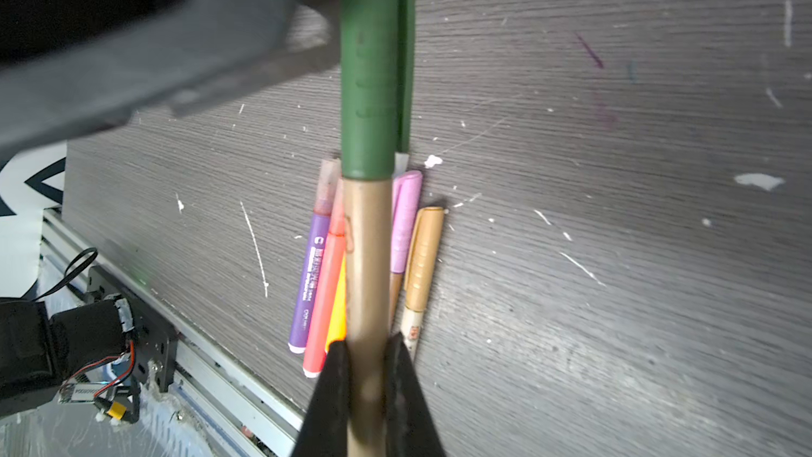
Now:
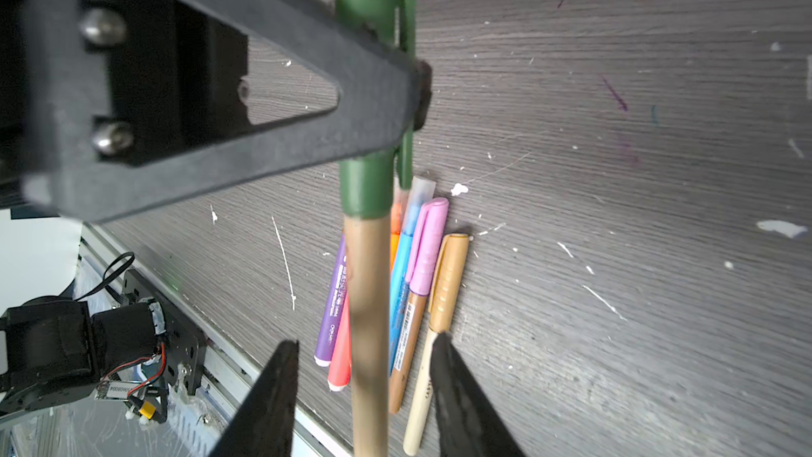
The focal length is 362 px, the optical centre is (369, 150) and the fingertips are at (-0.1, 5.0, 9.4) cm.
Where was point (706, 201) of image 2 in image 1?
[683, 158]
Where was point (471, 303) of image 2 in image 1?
[448, 278]
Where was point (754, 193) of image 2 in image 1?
[732, 146]
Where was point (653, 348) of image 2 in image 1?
[632, 311]
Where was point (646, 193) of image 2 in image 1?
[623, 153]
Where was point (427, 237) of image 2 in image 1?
[401, 212]
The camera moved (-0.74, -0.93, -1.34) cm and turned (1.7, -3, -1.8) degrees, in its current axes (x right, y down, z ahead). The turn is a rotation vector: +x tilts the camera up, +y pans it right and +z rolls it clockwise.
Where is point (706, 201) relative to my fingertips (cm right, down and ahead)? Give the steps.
In image 1: (683, 158)
Lens distortion: small, but non-square pixels can throw off triangulation
Depth by eye ≈ 15.9 cm
Right of the camera ≈ 14.9 cm
Down from the camera ≈ 2.1 cm
Offset = (right, down, depth) - fingertips = (14.9, 2.1, 15.9) - (-0.1, 5.0, 9.4) = (15.0, -2.9, 6.5) cm
Between the fingers? no
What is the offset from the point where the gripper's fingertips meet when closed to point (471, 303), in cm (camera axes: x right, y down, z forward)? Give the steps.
In image 1: (448, 278)
Lens distortion: small
With the camera's turn undone = (448, 278) rotated by (-1.7, 3, 1.8) degrees = (465, 295)
Shift in y = 295 - 303 = -8 px, too small to triangulate
Depth by eye ≈ 21.8 cm
Right of the camera ≈ 6.2 cm
Down from the camera ≈ 8.6 cm
Offset = (right, down, depth) - fingertips = (6.2, 8.6, 21.8) - (-0.1, 5.0, 9.4) = (6.3, 3.6, 12.4) cm
Between the fingers? no
